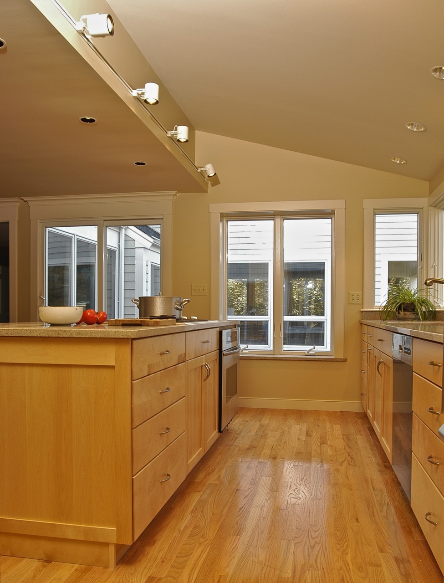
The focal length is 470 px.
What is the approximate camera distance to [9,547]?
178 cm

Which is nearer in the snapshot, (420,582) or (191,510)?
(420,582)

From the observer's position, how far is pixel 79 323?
2338mm

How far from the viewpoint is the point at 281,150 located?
447 cm

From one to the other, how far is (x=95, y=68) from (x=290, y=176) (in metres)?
2.57

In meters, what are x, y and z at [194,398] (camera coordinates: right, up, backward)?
(-0.15, -0.58, -2.56)

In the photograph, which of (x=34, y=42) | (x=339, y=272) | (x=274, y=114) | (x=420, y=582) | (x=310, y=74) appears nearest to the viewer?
(x=420, y=582)

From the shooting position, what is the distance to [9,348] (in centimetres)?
177

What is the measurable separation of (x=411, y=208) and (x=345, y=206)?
580mm

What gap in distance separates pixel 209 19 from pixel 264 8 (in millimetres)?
339

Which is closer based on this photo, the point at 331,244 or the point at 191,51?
the point at 191,51

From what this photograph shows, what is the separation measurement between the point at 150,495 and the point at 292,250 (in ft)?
10.4

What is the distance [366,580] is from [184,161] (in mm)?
3042

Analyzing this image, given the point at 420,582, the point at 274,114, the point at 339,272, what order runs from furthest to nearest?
the point at 339,272, the point at 274,114, the point at 420,582

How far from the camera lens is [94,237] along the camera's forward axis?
4.76 m

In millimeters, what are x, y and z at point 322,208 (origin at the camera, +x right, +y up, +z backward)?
(929, 771, -4398)

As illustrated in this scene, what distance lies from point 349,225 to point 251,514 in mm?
2934

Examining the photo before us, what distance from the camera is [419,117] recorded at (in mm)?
3029

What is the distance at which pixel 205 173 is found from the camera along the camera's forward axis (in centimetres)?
429

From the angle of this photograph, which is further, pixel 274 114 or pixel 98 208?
pixel 98 208

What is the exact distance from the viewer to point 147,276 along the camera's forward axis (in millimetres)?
4707

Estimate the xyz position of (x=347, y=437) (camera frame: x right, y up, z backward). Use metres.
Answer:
(0.93, -1.07, -3.49)

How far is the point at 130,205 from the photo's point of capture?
4.66 metres
